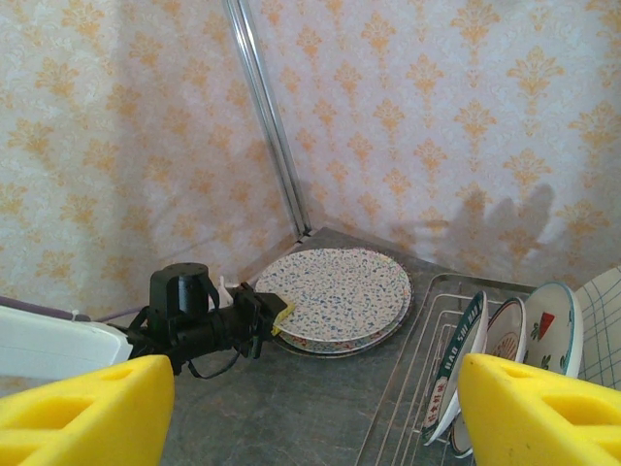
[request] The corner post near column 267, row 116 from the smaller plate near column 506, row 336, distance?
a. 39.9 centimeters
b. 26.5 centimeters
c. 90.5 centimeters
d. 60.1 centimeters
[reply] d
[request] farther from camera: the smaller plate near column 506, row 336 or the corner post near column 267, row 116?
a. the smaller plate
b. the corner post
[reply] b
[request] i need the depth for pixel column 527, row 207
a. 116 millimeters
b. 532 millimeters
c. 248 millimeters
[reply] b
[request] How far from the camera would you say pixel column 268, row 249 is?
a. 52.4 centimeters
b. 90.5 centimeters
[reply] b
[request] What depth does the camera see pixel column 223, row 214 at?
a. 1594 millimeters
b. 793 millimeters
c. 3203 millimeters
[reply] b
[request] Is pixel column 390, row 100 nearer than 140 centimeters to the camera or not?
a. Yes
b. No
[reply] a
